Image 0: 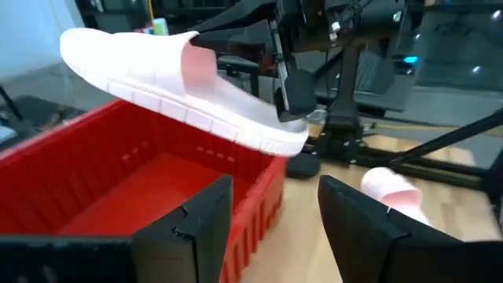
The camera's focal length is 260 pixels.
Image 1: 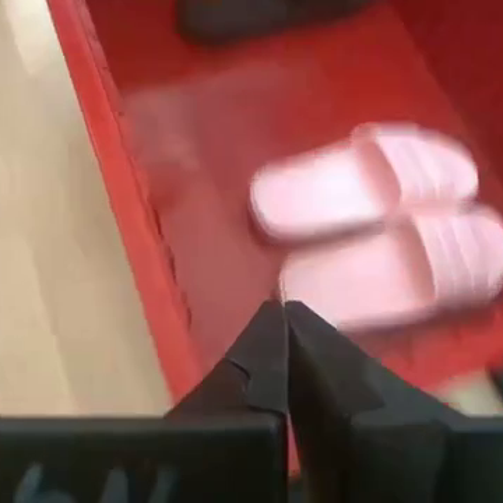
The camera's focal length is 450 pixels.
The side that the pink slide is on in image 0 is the left.
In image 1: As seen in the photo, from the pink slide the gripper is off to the left.
